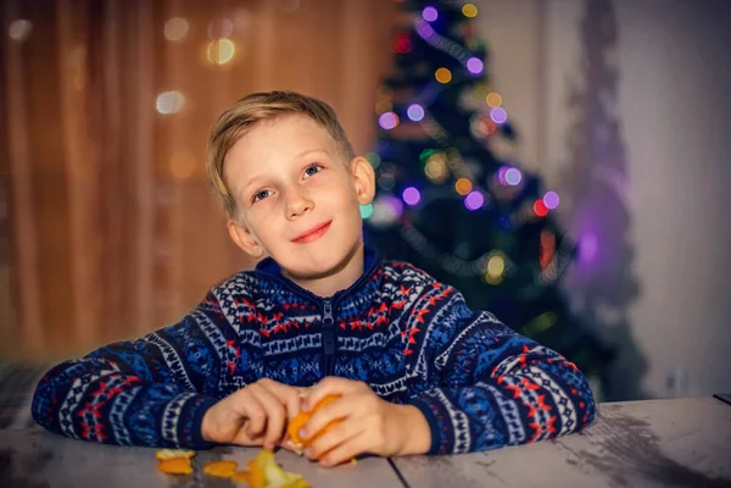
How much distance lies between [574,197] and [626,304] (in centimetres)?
60

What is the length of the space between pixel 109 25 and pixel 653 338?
300 cm

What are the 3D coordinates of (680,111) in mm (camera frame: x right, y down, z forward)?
(1466, -615, 3189)

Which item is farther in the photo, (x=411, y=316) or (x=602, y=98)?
(x=602, y=98)

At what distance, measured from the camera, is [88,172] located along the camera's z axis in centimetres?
323

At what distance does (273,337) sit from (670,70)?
2.68 meters

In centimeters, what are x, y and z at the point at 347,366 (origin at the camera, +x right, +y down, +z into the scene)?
(-3, 23, 127)

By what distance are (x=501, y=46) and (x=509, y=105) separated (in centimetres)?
31

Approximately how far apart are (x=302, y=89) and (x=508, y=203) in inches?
51.3

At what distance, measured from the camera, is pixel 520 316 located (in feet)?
8.86

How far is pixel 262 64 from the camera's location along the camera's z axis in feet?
11.1

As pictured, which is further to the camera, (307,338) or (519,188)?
(519,188)

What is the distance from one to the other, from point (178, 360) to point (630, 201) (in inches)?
107

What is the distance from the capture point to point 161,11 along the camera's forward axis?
10.7ft

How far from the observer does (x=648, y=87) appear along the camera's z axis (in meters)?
3.26

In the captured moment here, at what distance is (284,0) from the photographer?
338 centimetres

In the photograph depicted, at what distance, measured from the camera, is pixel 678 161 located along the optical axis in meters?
3.21

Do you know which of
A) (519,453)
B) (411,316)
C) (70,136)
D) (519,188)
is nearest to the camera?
(519,453)

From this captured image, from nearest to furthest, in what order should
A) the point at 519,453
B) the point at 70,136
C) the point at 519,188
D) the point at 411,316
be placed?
1. the point at 519,453
2. the point at 411,316
3. the point at 519,188
4. the point at 70,136

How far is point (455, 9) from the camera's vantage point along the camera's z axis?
2.70 meters

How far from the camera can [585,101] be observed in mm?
3502

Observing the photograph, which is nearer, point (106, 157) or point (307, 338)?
point (307, 338)

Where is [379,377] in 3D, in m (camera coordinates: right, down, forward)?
(0.03, 0.25, 1.27)
